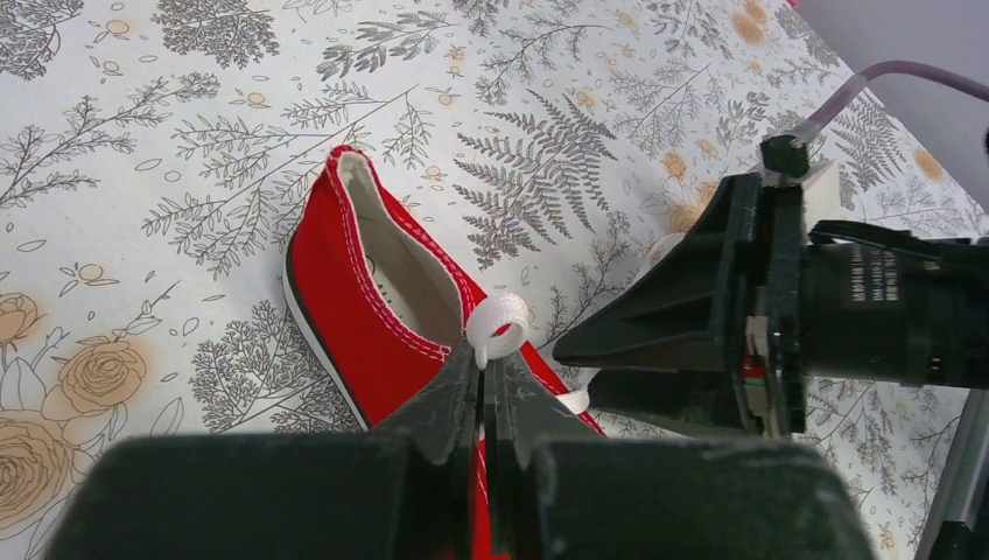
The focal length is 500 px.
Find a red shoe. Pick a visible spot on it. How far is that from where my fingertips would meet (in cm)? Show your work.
Where the fingertips would meet: at (489, 348), depth ≈ 14.9 cm
Red shoe: at (390, 349), depth ≈ 17.9 cm
Forward = object depth - fingertip depth = 17.9 - 14.9 = 3.0 cm
Right of the fingertips ≈ -3.6 cm
Down from the fingertips ≈ 0.4 cm
Distance = sqrt(forward^2 + right^2 + down^2) = sqrt(3.0^2 + (-3.6)^2 + 0.4^2) = 4.7 cm
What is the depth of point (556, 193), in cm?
31.4
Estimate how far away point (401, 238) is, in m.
0.196
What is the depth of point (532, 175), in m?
0.312
